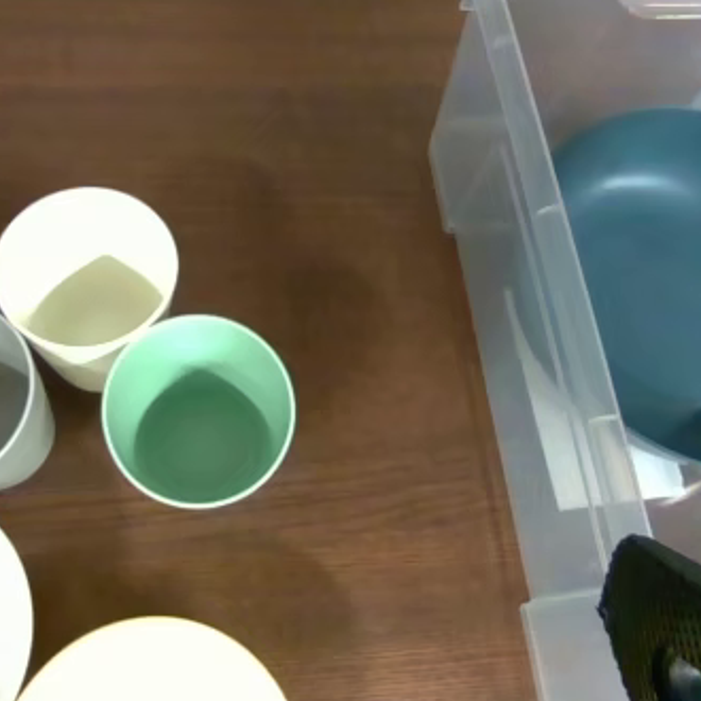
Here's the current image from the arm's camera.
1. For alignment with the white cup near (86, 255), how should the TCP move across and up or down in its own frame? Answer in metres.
Go 0.096 metres left and 0.041 metres down.
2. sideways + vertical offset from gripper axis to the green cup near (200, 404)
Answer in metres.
It's 0.042 metres left and 0.114 metres down.
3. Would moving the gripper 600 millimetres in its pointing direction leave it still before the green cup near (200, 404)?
Nope
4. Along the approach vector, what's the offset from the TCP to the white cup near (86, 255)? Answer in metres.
That'd be 0.249 metres.
